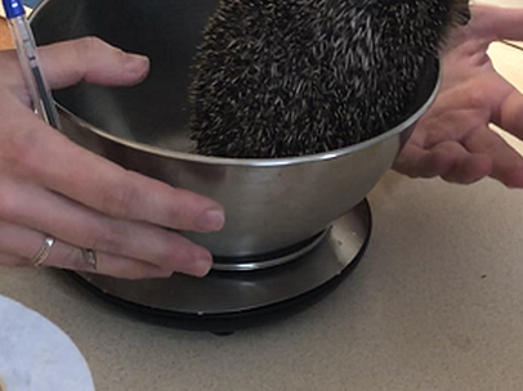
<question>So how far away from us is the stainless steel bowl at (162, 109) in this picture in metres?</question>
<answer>1.007 meters.</answer>
